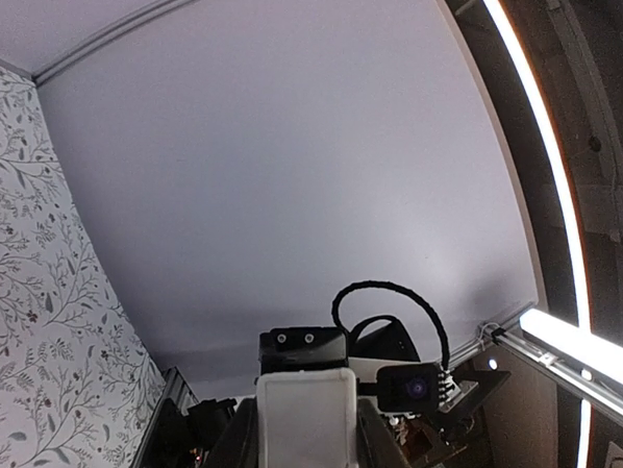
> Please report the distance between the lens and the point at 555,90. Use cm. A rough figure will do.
205 cm.
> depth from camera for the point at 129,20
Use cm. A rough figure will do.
60 cm.
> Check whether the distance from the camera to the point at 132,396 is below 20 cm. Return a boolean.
False
